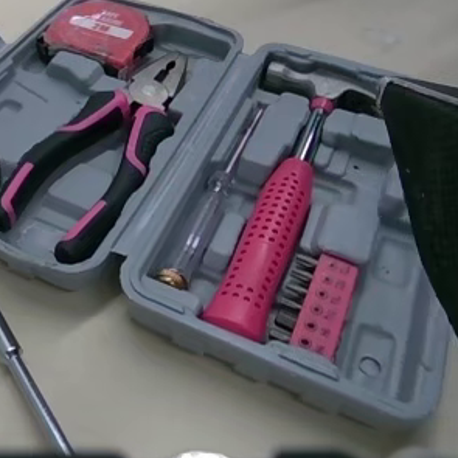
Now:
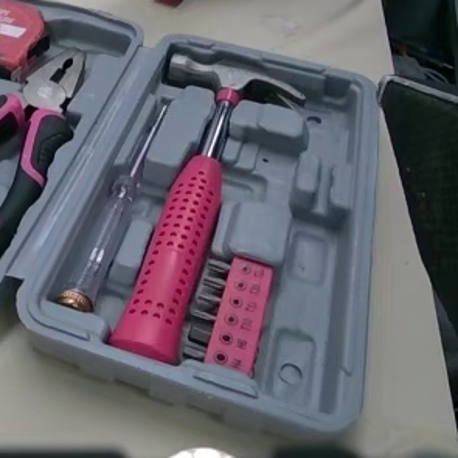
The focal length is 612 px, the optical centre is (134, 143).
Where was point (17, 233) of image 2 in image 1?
[121, 216]
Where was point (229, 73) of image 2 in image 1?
[324, 82]
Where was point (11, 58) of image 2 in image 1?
[119, 57]
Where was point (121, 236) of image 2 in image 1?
[215, 226]
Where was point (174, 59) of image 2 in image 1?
[271, 67]
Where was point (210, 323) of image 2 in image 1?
[296, 311]
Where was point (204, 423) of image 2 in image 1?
[284, 400]
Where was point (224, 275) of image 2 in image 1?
[311, 269]
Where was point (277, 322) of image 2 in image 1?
[359, 317]
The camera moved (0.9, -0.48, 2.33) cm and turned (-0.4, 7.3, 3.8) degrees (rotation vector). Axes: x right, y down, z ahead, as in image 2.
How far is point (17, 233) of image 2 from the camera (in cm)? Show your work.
Match in image 1: (121, 216)
Lens distortion: small
Corrected for the turn = (121, 216) rotated by (0.4, -7.3, -3.8) degrees = (47, 216)
Shift in x = 47 - 17 = 30 px
Pixels from centre = 47 - 134 = -87 px
Depth = (focal length * move right - pixels from centre * move ahead) / shift = (612 * 0.9 - (-87) * 2.33) / 30 = (550.8 - (-202.71)) / 30 = 753.51 / 30 = 25.1 cm
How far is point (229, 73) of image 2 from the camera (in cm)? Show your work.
Match in image 1: (324, 82)
Lens distortion: small
Corrected for the turn = (324, 82) rotated by (0.4, -7.3, -3.8) degrees = (237, 70)
Shift in x = 237 - 229 = 8 px, too small to triangulate
Depth by eye: about 33.1 cm
